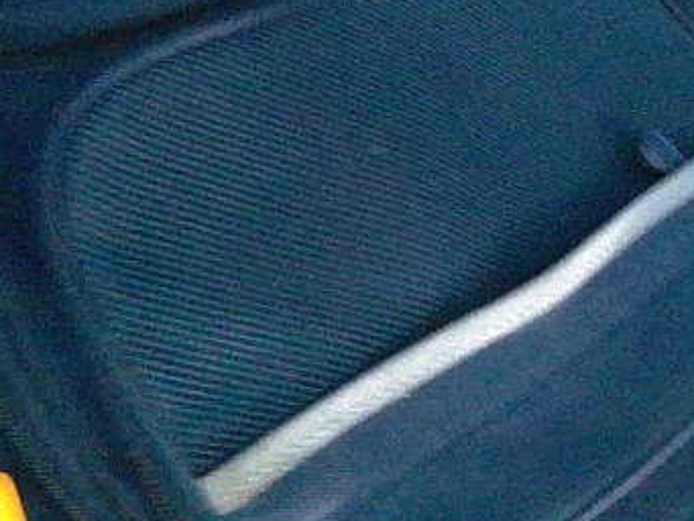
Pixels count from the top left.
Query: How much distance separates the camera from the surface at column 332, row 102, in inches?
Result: 8.4 inches
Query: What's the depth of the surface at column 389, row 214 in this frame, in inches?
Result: 8.3 inches
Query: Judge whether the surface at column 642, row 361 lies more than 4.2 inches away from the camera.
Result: Yep
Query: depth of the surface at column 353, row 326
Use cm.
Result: 20.1 centimetres
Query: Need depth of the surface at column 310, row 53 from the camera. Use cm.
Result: 21.5 centimetres
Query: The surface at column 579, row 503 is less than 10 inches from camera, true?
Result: Yep
